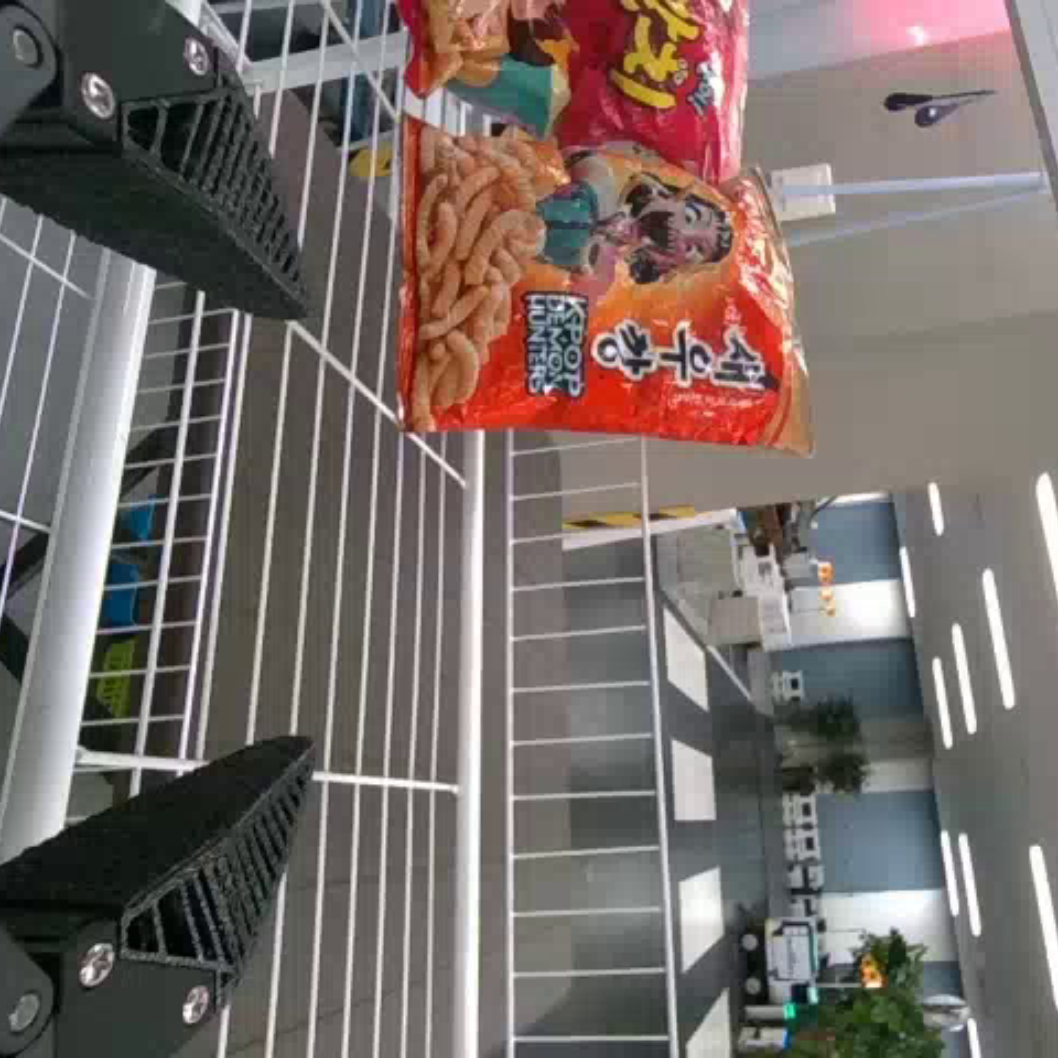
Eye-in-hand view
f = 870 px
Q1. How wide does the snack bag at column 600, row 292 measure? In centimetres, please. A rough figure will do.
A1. About 14cm.

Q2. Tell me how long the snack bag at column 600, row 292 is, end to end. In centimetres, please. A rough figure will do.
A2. Looks like 20cm.

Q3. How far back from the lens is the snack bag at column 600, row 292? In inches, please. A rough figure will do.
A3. 17in, roughly.

